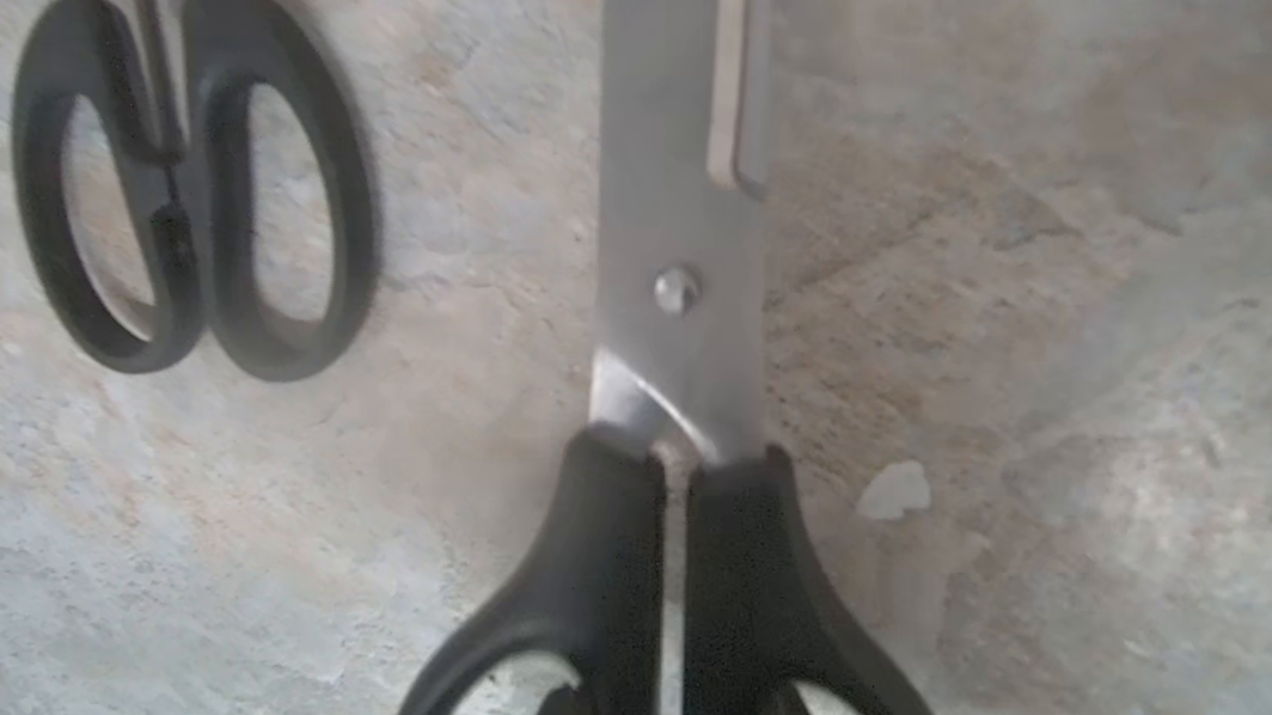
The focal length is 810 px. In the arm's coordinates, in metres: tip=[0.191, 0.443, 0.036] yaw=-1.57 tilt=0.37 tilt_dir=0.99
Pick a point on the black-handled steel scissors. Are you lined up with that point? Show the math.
Black-handled steel scissors: at (117, 36)
Where the gripper would land: (681, 704)
Gap right in the picture ≈ -0.093 m
Gap up in the picture ≈ 0.070 m
Picture right, in the arm's axes = (cos(yaw), sin(yaw)) = (cos(-1.57), sin(-1.57)) = (0.001, -1.000)
Picture up, in the arm's axes = (-sin(yaw), cos(yaw)) = (1.000, 0.001)
Move = gap right × picture right + gap up × picture up = -0.093 × (0.001, -1.000) + 0.070 × (1.000, 0.001) = (0.070, 0.093) m
New position = tip + move = (0.191, 0.443) + (0.070, 0.093) = (0.261, 0.536) m
Length of the move = √(0.070² + 0.093²) = 0.116 m
Lined up (within 0.02 m)? 0.116 ≥ 0.02, so no
